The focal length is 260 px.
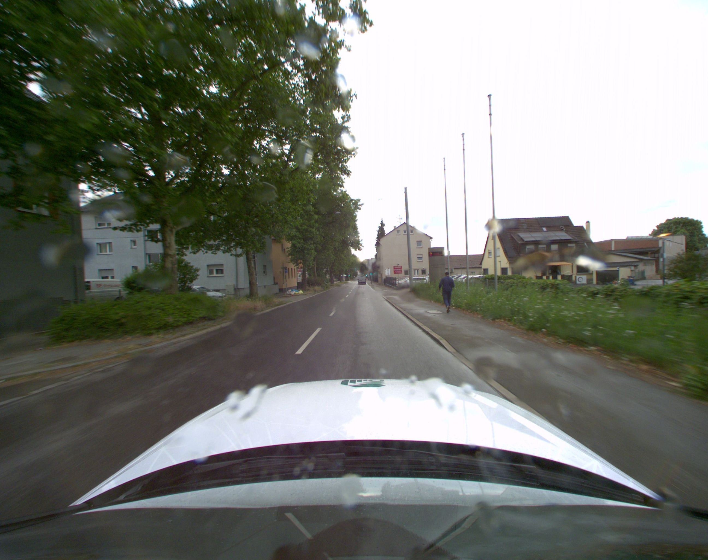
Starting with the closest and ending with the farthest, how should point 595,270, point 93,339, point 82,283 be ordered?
point 93,339, point 82,283, point 595,270

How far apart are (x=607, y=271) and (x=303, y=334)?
44958 millimetres

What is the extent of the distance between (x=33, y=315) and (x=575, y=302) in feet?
58.7

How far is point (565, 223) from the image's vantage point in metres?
41.6

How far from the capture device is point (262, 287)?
31158mm

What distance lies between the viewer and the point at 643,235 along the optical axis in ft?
203

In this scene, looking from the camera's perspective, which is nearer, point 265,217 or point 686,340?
point 686,340

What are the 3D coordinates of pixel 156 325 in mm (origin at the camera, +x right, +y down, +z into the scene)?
(-5286, 1210, 6910)

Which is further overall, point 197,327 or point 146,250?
point 146,250

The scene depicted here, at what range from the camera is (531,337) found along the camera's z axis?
238 inches

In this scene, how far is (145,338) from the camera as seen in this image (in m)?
6.68

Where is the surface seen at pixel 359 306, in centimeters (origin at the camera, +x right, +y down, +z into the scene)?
(2, 158, 1504)

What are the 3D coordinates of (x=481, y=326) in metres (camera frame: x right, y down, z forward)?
(3.47, 1.35, 7.48)

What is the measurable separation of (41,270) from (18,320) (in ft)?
14.2

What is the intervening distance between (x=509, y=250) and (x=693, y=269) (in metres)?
18.5

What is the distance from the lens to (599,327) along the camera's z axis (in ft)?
17.4

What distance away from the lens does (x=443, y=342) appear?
607 centimetres

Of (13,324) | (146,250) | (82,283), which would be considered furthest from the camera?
(146,250)

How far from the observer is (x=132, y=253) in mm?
26244

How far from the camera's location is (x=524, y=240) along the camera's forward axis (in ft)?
128

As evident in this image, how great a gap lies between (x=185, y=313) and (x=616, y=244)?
287 feet

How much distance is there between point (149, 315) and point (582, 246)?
5048 cm
